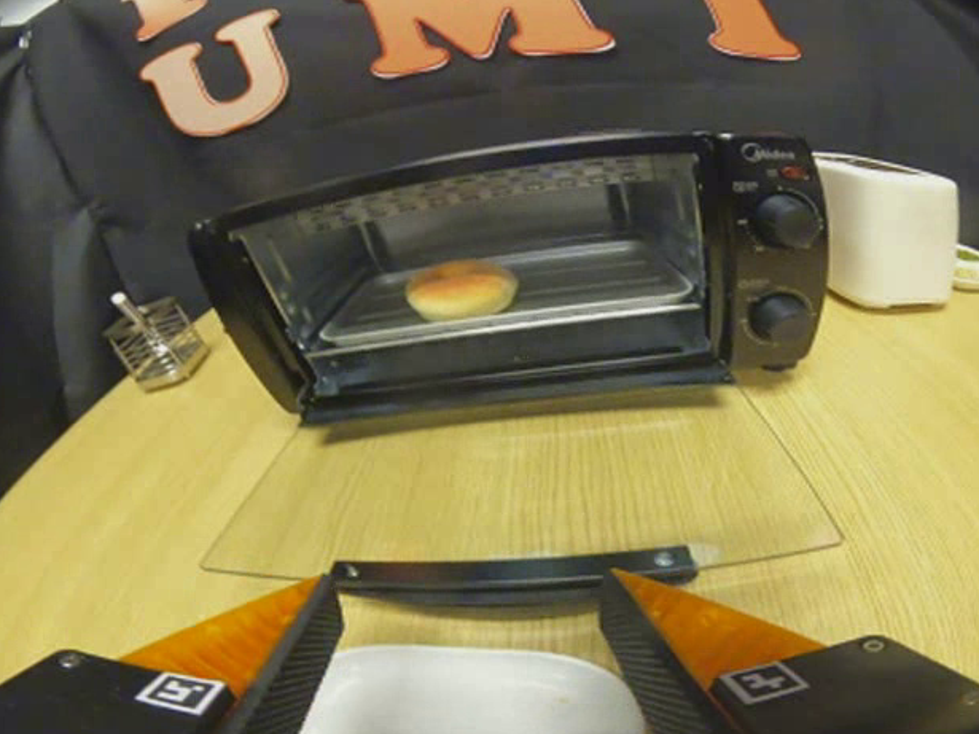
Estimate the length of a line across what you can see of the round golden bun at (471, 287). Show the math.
True span ≈ 7.1 cm
Edge pixels: (406, 297), (518, 281)
Span in the image = √((518 − 406)² + (297 − 281)²) = 113 px
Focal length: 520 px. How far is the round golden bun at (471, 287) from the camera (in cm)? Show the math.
Depth = focal length × true span ÷ span in the image = 520 × 7.1 ÷ 113 = 32.7 cm
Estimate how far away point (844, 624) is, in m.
0.146
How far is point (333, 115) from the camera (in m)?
0.641
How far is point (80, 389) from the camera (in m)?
0.775
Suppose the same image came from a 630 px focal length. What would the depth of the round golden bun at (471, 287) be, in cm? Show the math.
Depth = focal length × true span ÷ span in the image = 630 × 7.1 ÷ 113 = 39.6 cm
